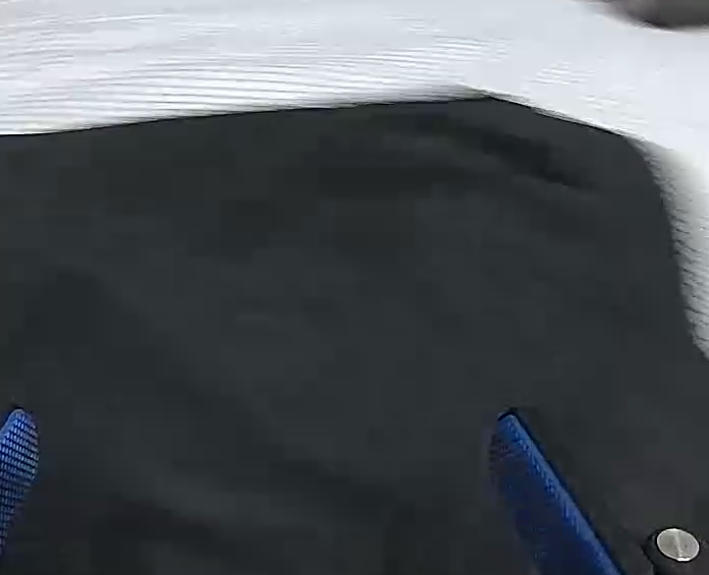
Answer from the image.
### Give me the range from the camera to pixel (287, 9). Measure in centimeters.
That's 44 cm.

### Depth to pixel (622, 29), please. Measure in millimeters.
Pixel (622, 29) sits about 530 mm away.

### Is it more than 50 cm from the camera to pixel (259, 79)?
no

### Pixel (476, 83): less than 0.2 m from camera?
no

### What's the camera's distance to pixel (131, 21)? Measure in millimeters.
Its depth is about 399 mm.

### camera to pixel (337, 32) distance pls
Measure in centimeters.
It's 42 cm away.

